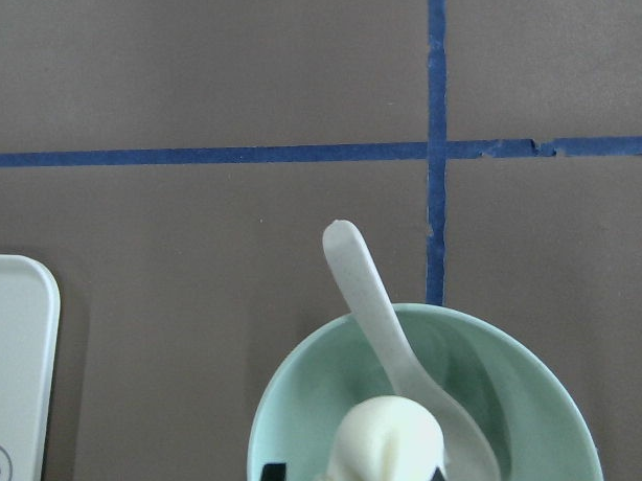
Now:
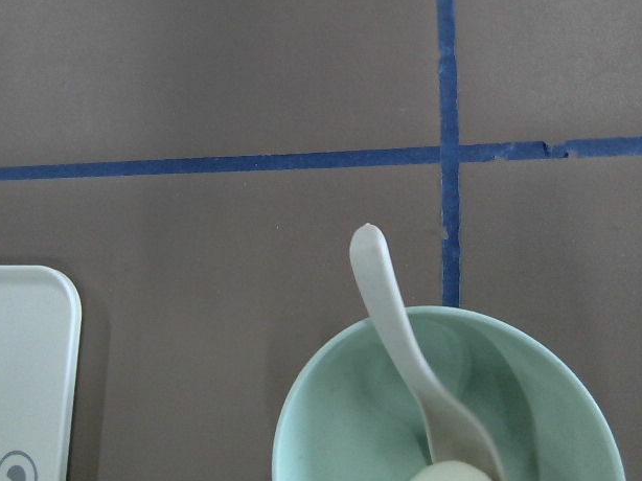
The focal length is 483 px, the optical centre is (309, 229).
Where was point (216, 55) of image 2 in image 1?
[203, 44]
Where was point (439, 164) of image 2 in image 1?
[426, 160]
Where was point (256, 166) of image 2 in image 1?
[241, 158]
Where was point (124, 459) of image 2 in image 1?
[101, 454]
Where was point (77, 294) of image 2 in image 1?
[56, 285]
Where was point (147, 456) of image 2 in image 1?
[124, 451]
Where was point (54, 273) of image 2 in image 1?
[33, 263]
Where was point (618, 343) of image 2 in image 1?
[601, 345]
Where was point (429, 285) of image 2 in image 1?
[413, 283]
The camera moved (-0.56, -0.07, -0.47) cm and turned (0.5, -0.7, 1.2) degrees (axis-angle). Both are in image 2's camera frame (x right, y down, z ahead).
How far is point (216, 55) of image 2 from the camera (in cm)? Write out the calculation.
Same point in image 1: (203, 44)
Lens distortion: small
Without the rotation = (203, 44) rotated by (-0.5, 0.7, -1.2) degrees = (206, 51)
Parallax in x = 206 − 216 = -10 px
Pixels from centre = 206 − 309 = -103 px
Depth = (focal length × move right − pixels from centre × move ahead) / parallax = (483 × (-0.56) − (-103) × (-0.47)) / (-10) = (-270.48 − 48.41) / (-10) = -318.89 / (-10) = 31.9 cm
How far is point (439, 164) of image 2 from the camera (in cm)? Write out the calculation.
Same point in image 1: (426, 160)
Lens distortion: small
Without the rotation = (426, 160) rotated by (-0.5, 0.7, -1.2) degrees = (431, 162)
Parallax in x = 431 − 439 = -8 px, too small to triangulate
Depth ≈ 26.7 cm
